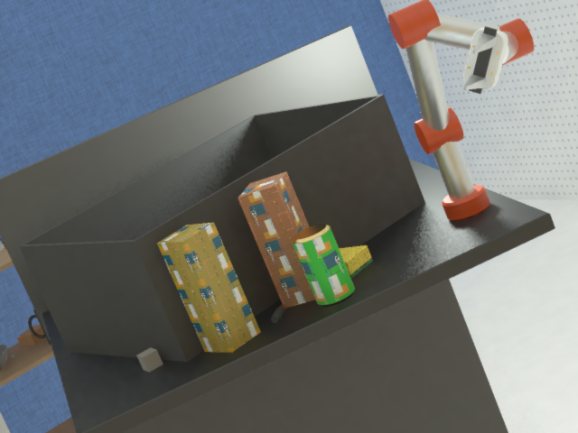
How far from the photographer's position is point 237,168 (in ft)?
9.345

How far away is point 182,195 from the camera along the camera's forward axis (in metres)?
2.765

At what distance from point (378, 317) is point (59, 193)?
2.497 ft

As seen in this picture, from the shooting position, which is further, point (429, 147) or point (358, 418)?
point (358, 418)

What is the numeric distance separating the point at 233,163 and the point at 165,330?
0.629 m

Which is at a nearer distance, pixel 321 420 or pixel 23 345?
pixel 321 420

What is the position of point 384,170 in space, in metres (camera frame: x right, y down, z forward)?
(0.174, -0.083, 2.565)

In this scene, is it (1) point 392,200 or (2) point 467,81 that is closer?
(2) point 467,81

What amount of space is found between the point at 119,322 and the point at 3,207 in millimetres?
613

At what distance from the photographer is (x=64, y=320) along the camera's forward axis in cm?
255.6

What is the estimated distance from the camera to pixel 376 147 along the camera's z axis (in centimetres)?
255.5

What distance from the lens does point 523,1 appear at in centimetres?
506.7

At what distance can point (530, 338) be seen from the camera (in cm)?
427.6

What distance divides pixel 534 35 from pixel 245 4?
112.4cm

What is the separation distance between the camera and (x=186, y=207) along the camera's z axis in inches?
109.01

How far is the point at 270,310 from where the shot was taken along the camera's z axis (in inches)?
93.33

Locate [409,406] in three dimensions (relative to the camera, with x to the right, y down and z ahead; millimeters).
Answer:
(273, 431, 3182)
